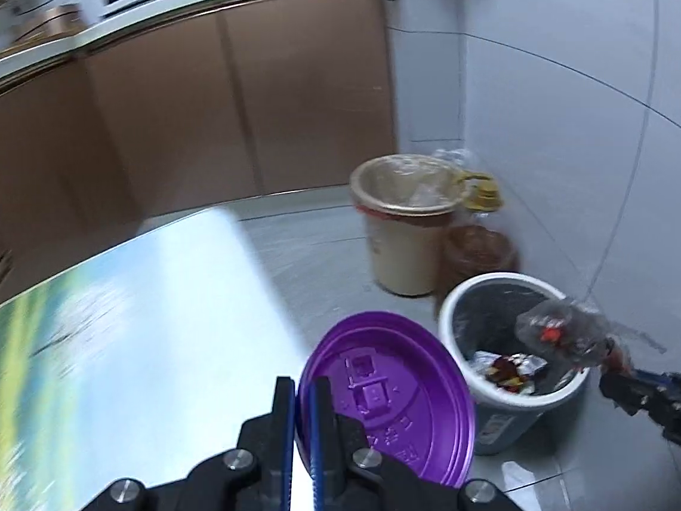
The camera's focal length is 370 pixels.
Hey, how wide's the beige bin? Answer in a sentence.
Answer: The beige bin is roughly 7.6 in across.
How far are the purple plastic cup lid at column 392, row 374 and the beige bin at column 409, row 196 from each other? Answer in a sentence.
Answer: Taking depth into account, the purple plastic cup lid at column 392, row 374 and the beige bin at column 409, row 196 are 31.7 in apart.
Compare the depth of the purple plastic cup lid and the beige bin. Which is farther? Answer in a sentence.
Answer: Between the purple plastic cup lid and the beige bin, the one lying at greater depth is the beige bin.
